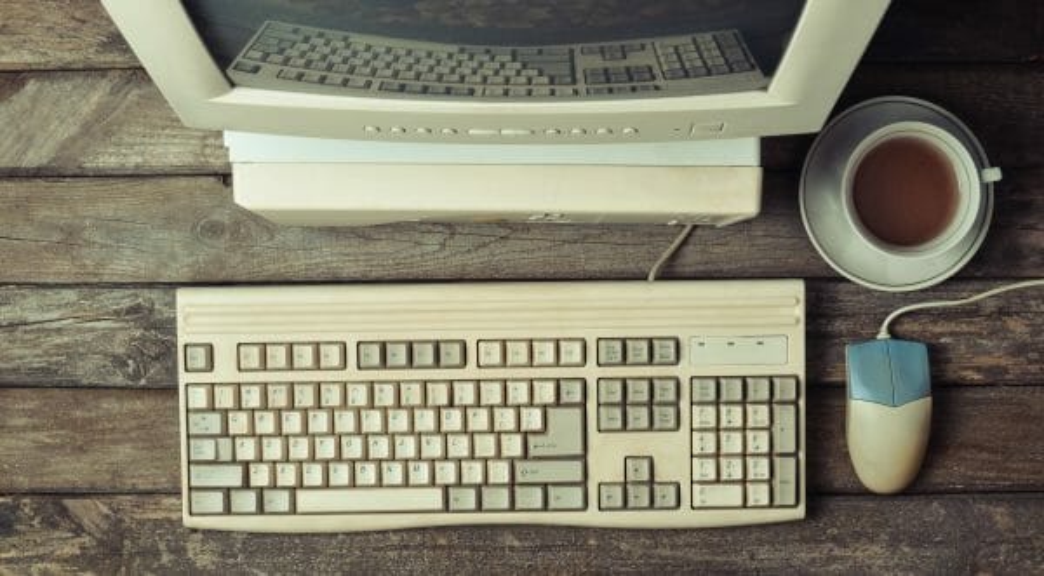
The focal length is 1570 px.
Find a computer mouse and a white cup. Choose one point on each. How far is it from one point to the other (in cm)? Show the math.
Computer mouse: at (888, 411), depth ~ 114.6 cm
White cup: at (961, 176), depth ~ 112.8 cm
Gap across the image ~ 17.7 cm
Depth gap = 114.6 - 112.8 = 1.8 cm
Straight-line distance = sqrt(gap across the image**2 + depth gap**2) = sqrt(17.7**2 + 1.8**2) = 17.8 cm
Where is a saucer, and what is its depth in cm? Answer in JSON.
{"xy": [832, 200], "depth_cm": 116.2}
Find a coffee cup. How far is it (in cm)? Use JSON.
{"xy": [914, 190], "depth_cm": 114.4}
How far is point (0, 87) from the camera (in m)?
1.182
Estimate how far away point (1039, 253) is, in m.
1.195
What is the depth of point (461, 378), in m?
1.136
